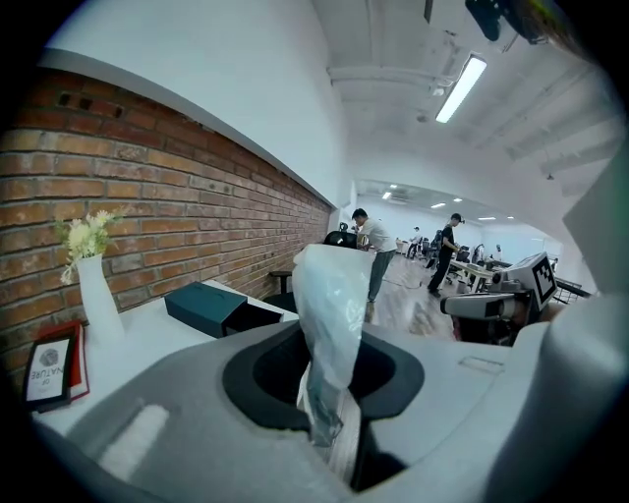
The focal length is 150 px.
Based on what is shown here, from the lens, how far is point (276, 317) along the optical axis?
16.85 inches

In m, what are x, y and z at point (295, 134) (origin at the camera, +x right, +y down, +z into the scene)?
(-0.142, -0.784, 0.853)

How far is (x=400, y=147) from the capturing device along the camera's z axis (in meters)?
2.31

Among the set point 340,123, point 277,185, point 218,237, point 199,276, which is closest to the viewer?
point 199,276

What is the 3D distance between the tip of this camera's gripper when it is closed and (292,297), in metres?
1.15

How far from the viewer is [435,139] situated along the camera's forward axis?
2.04m

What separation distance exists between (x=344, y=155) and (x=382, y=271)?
2.13m

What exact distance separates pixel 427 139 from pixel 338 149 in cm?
196.6

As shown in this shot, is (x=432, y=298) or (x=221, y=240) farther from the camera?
(x=432, y=298)

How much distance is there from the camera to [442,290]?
9.167ft

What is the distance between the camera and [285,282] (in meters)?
1.25

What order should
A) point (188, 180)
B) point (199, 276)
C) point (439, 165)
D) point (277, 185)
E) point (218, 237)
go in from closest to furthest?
1. point (188, 180)
2. point (199, 276)
3. point (218, 237)
4. point (277, 185)
5. point (439, 165)

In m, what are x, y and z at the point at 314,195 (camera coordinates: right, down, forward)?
(-0.029, -0.688, 1.847)

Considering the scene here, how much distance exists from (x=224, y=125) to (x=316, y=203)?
166.3 centimetres

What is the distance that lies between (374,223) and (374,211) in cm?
306.3

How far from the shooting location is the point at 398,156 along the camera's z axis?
7.726ft

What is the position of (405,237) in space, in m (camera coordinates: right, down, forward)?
(3.025, -0.407, 4.587)

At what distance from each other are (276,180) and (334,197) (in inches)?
59.08

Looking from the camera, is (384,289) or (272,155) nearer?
(272,155)

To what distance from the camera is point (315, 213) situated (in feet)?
6.79

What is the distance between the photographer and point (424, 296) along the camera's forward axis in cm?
248.4

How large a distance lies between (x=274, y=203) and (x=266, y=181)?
0.19m

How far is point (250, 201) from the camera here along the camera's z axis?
0.82 meters

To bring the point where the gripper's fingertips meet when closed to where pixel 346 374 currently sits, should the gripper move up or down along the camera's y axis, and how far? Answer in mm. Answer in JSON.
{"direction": "down", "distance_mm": 22}

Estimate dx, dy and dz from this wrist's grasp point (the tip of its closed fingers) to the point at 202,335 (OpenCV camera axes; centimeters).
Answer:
(-33.1, 19.3, 21.6)

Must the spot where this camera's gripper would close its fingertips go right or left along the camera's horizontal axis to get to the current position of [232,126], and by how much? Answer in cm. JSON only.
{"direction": "left", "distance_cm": 33.2}

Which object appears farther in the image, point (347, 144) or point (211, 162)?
point (347, 144)
